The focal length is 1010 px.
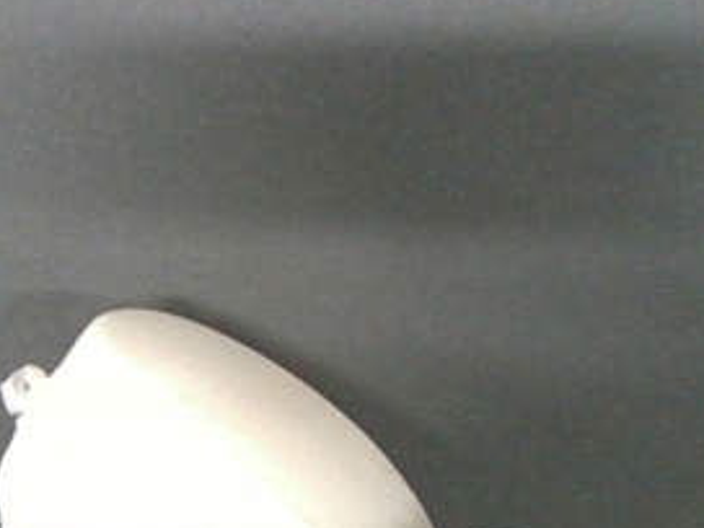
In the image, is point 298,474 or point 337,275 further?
point 337,275

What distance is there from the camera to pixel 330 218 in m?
0.16

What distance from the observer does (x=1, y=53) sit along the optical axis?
0.484ft

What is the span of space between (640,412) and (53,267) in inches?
3.96

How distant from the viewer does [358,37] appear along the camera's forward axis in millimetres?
150

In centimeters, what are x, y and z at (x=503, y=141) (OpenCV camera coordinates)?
(2.3, -1.9, 15.6)

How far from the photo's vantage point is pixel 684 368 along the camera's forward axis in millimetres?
172

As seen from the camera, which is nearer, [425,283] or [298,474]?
[298,474]

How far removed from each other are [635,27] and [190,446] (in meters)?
0.09

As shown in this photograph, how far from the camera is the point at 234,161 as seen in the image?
0.510 feet

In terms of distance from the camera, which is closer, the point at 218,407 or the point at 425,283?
the point at 218,407

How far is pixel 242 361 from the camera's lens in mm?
157

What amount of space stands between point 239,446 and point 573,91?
0.237 feet

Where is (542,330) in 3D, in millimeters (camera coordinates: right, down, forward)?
(31, 11, 168)

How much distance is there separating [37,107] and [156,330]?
1.54 inches

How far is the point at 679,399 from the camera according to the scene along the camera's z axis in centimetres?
17.4

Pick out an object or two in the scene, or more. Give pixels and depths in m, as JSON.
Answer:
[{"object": "white bun", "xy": [218, 526], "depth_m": 0.136}]

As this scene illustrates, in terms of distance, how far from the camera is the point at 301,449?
0.14 meters
